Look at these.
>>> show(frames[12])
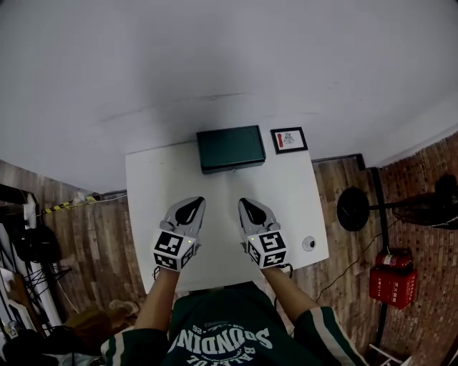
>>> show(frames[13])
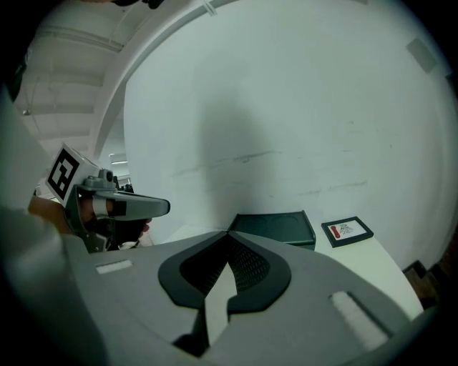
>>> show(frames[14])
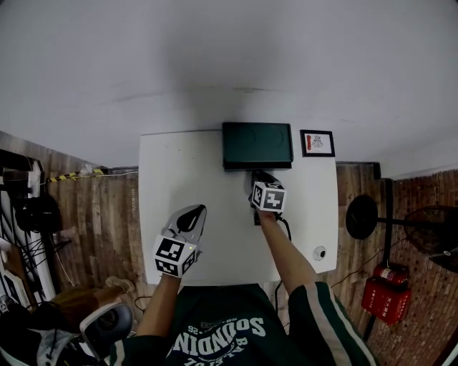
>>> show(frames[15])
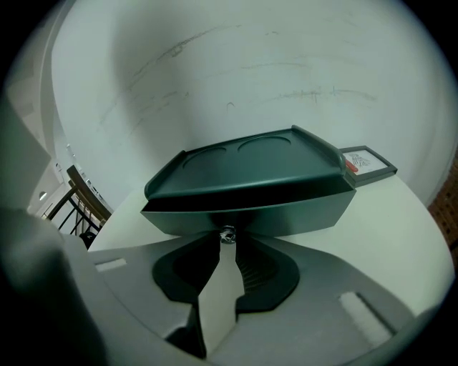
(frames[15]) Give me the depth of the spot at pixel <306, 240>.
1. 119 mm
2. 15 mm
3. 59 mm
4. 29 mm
1. 119 mm

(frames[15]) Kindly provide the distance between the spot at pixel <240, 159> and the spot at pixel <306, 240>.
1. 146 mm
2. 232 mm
1. 146 mm

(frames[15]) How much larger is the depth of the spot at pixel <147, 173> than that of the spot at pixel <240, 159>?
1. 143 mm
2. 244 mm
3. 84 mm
1. 143 mm

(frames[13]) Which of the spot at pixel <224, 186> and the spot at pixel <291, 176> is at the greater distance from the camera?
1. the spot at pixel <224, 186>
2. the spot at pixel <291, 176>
1. the spot at pixel <224, 186>

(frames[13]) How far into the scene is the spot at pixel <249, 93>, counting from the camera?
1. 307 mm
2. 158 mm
1. 307 mm

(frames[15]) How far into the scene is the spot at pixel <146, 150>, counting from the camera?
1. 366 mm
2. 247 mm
2. 247 mm

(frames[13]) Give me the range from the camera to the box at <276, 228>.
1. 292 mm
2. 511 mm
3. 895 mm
1. 292 mm

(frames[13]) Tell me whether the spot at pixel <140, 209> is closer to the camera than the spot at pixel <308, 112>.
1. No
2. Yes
2. Yes

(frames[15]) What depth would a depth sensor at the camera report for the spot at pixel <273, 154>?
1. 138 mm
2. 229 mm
1. 138 mm

